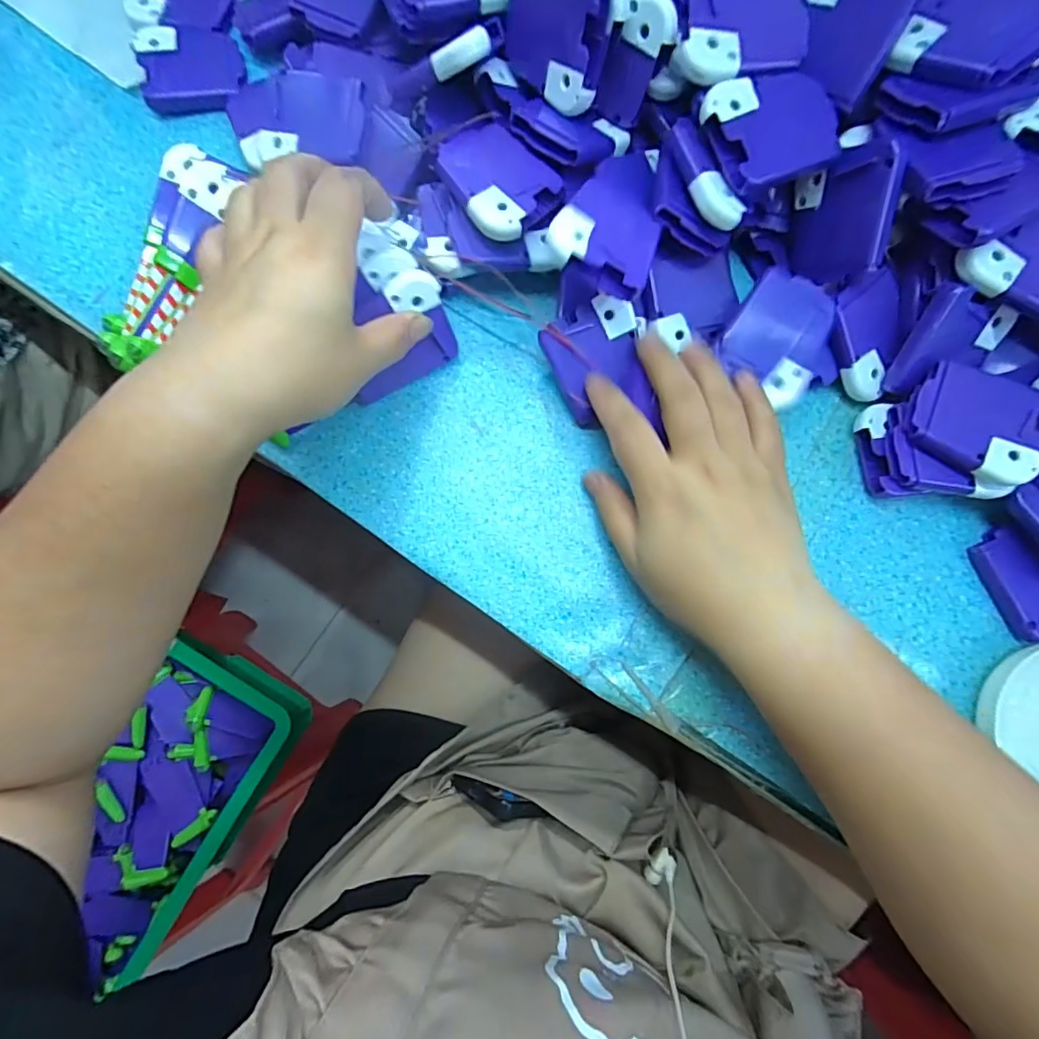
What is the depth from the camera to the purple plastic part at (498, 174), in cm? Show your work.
Edge pixels: (440, 143), (521, 235)
Actual span parallel to the image plane ≈ 6.5 cm
Span in the image = √((521 - 440)² + (235 - 143)²) = 123 px
Focal length ≈ 520 px
Distance from the camera = focal length × actual span / span in the image = 520 × 6.5 / 123 = 27.5 cm
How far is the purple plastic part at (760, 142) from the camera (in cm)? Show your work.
Edge pixels: (712, 151), (830, 101)
Actual span parallel to the image plane ≈ 6.3 cm
Span in the image = √((830 - 712)² + (151 - 101)²) = 128 px
Distance from the camera = focal length × actual span / span in the image = 520 × 6.3 / 128 = 25.6 cm
